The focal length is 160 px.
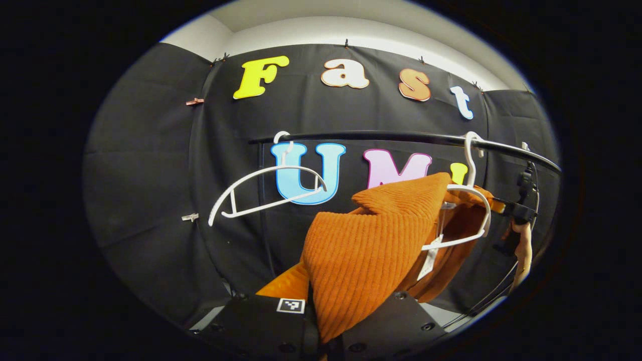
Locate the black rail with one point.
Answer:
[400,136]

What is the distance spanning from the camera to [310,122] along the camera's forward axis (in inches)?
26.46

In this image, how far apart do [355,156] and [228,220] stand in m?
0.781

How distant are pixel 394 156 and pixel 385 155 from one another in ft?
0.154

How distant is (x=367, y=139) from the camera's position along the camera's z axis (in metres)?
0.259

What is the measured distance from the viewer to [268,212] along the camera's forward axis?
75.8 centimetres

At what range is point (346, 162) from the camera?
694mm

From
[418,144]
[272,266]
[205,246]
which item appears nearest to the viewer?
[272,266]

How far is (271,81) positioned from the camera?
0.633m

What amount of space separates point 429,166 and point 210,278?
1.534 metres

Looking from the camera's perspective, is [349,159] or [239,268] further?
[239,268]

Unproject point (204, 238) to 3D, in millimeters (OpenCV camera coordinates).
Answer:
(-730, 392, 761)

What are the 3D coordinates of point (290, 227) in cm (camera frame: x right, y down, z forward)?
(-15.1, 24.6, 76.4)

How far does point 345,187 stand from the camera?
714 millimetres

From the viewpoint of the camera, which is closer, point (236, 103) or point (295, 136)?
point (295, 136)

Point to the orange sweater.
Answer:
[366,245]

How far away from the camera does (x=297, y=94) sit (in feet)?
2.125

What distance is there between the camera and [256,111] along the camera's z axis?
0.670m

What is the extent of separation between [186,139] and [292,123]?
638mm
